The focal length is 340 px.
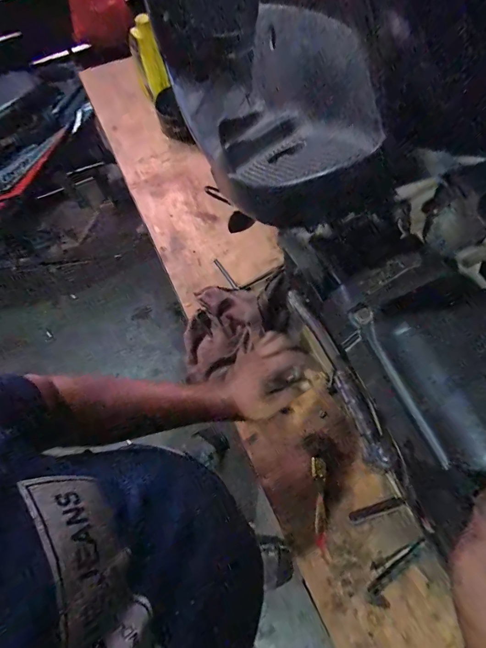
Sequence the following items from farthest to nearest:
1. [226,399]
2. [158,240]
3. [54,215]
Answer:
[54,215] > [158,240] > [226,399]

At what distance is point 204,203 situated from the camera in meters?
0.79

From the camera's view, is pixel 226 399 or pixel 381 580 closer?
pixel 226 399

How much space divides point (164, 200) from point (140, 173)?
4.54 inches

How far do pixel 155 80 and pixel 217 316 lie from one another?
2.459 feet

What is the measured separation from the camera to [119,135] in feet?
2.96

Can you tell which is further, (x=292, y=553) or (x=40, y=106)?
(x=40, y=106)

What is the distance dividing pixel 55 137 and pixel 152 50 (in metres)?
0.52

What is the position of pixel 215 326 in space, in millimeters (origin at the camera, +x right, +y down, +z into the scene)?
(-52, 5, 646)

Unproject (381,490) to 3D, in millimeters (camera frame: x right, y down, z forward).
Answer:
(216, 258, 528)

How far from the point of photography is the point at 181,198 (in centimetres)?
82.4

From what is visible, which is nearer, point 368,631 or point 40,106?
point 368,631

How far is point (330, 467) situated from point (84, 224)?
4.880ft

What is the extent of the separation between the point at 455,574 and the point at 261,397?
259mm

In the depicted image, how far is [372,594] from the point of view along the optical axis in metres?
0.48

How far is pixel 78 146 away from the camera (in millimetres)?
1242

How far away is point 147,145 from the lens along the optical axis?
885mm

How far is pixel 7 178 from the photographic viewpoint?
3.794 ft

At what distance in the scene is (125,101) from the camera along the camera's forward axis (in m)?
1.02

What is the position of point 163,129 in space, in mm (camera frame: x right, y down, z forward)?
(-210, -513, 898)

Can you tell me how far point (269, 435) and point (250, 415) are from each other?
189 mm

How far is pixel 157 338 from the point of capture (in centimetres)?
70.9

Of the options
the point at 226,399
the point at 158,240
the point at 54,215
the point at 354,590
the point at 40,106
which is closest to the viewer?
the point at 226,399
